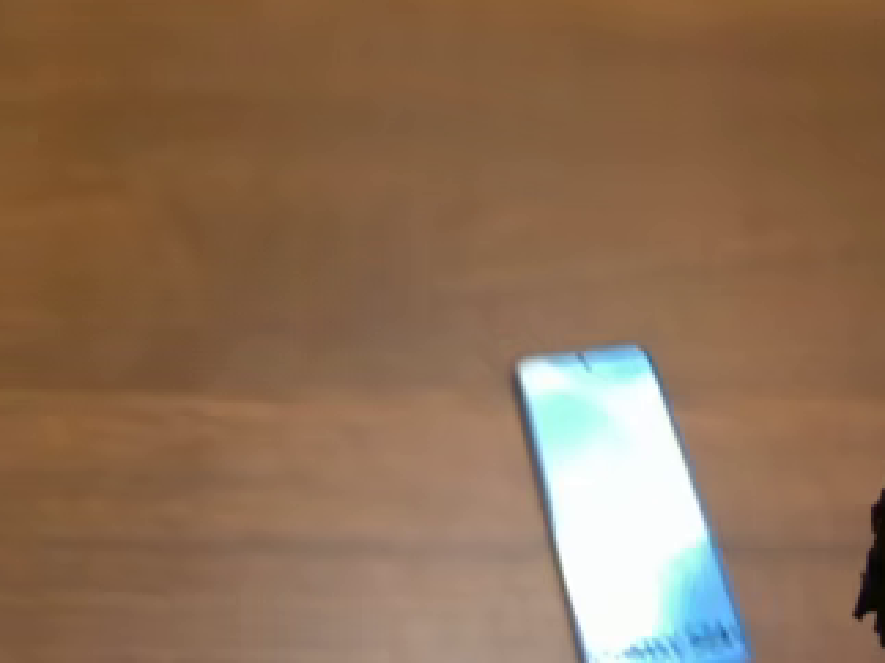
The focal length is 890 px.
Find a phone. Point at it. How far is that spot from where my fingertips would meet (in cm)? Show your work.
Where the fingertips would meet: pixel (383, 524), depth ≈ 9.5 cm
Phone: pixel (642, 568), depth ≈ 42.3 cm
Forward = object depth − fingertip depth = 42.3 − 9.5 = 32.8 cm
Right of the fingertips ≈ 12.0 cm
Down from the fingertips ≈ 13.7 cm
Straight-line distance = √(forward² + right² + down²) = √(32.8² + 12.0² + 13.7²) = 37.5 cm
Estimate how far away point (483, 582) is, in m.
0.417
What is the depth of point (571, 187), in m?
0.555
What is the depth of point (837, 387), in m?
0.485
